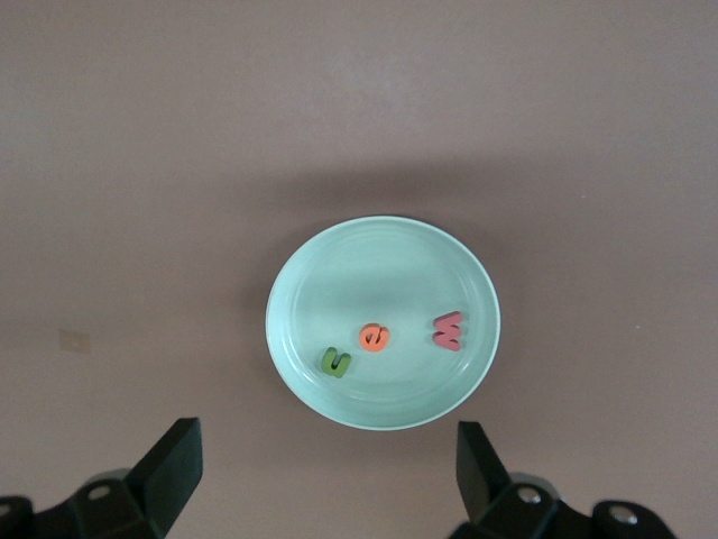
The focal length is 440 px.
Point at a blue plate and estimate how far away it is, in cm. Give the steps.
Pixel: (395, 274)
Opposite edges: (266, 322), (499, 322)
Span in pixels = 499 - 266 = 233 px
Physical span ≈ 19.7 cm
Distance = focal length * physical span / span in pixels = 440 * 19.7 / 233 = 37.2 cm
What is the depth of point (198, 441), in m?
0.146
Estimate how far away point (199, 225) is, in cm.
37.6
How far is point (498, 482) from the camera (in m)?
0.113
